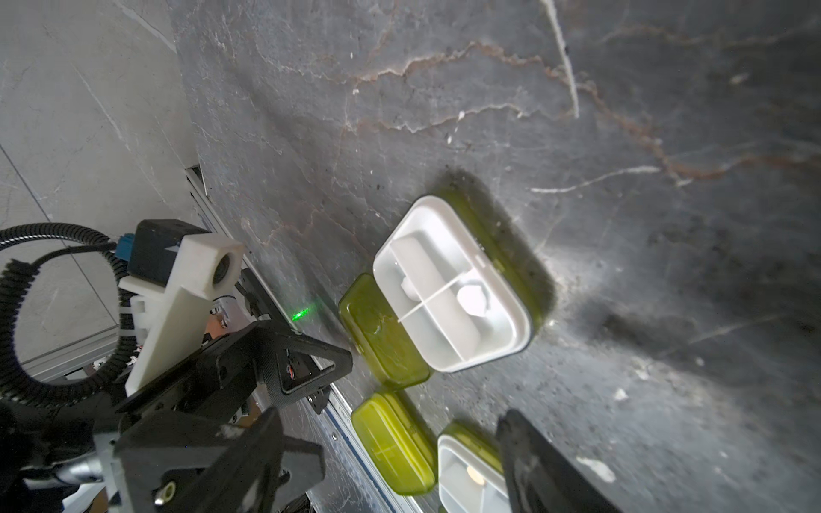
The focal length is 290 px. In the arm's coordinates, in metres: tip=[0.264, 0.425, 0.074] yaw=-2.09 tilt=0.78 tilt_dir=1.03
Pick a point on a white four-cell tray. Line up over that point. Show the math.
White four-cell tray: at (453, 288)
Spot straight below the gripper: (469, 350)
Error right in the picture ≈ -0.012 m
Error up in the picture ≈ 0.023 m
Picture right, in the arm's axes = (cos(yaw), sin(yaw)) = (cos(-2.09), sin(-2.09)) = (-0.496, -0.868)
Picture up, in the arm's axes = (-sin(yaw), cos(yaw)) = (0.868, -0.496)
Move = error right × picture right + error up × picture up = -0.012 × (-0.496, -0.868) + 0.023 × (0.868, -0.496) = (0.026, -0.001) m
Goal = tip + move = (0.264, 0.425) + (0.026, -0.001) = (0.290, 0.424) m
Length of the move = √(0.026² + (-0.001)²) = 0.026 m
Lined up to begin with (within 0.02 m)? 0.026 ≥ 0.02, so no
